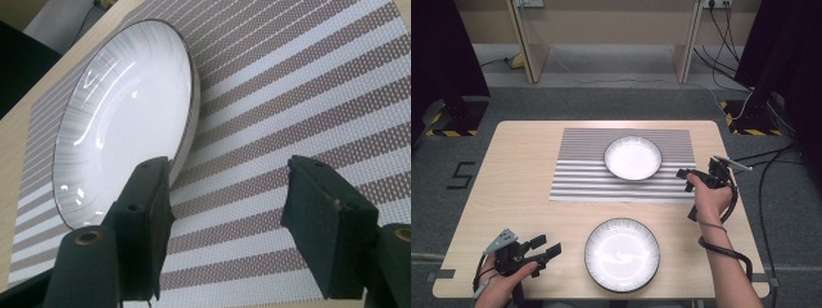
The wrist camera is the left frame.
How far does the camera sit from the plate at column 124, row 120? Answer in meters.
0.301 m.
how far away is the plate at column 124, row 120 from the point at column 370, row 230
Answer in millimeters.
About 262 mm.
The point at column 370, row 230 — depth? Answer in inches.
Depth: 2.7 in.
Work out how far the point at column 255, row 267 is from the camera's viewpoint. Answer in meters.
About 0.183 m.
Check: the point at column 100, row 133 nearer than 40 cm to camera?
yes
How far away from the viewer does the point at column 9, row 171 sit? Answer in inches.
About 18.2 in.
